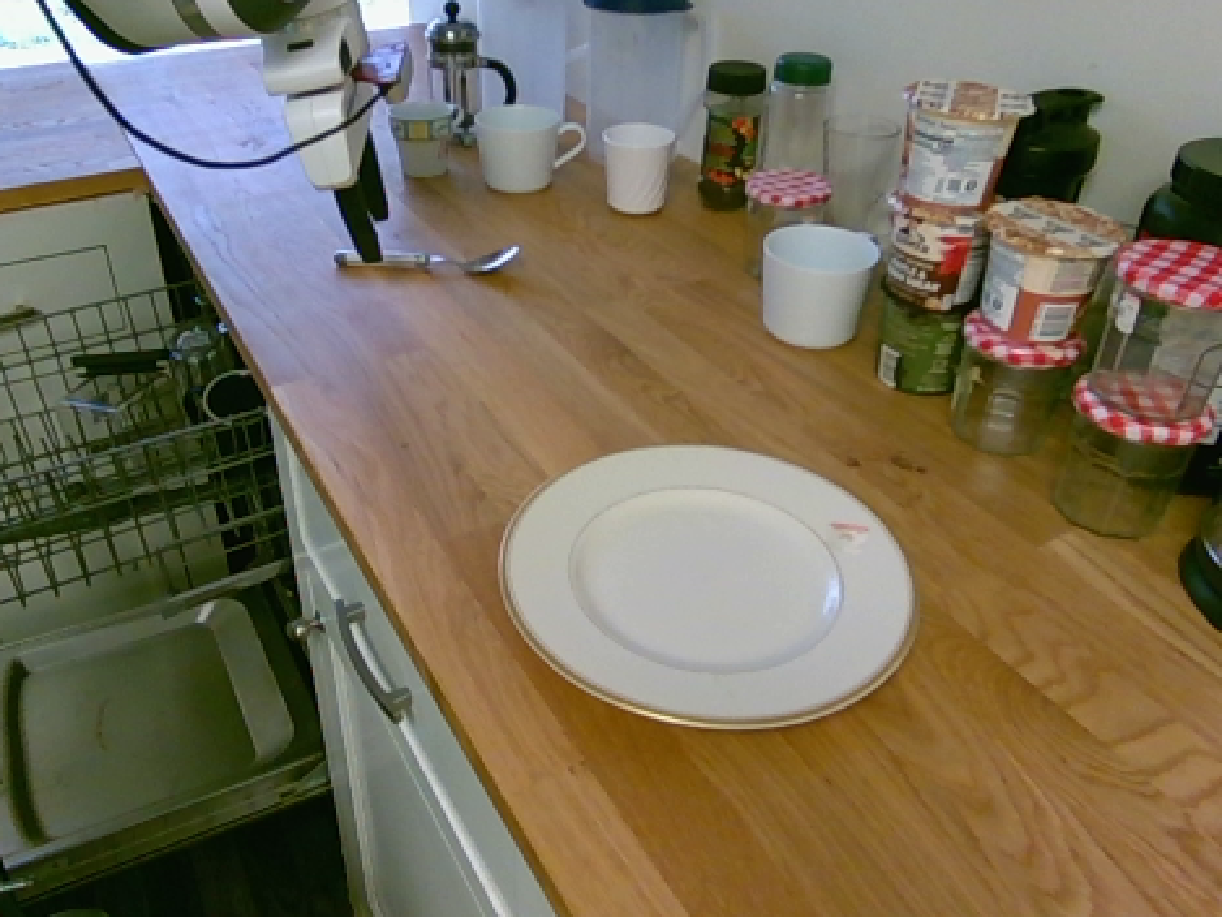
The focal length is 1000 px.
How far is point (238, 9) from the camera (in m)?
0.707
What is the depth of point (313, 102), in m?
0.797
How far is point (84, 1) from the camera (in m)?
0.733
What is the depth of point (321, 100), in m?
0.797
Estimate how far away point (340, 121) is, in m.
0.799
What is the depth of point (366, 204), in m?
0.886
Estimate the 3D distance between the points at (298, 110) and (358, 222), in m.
0.126
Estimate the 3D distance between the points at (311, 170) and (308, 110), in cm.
4.8
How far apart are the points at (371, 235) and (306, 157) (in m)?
0.113
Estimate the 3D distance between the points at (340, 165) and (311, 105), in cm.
5.1
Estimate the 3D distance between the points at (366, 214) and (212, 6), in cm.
22.9
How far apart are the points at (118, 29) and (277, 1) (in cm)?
13.3
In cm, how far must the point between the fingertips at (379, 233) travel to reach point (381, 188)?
4.8
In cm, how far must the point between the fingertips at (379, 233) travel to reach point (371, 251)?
5.0
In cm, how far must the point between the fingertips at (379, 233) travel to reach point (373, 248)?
5.0
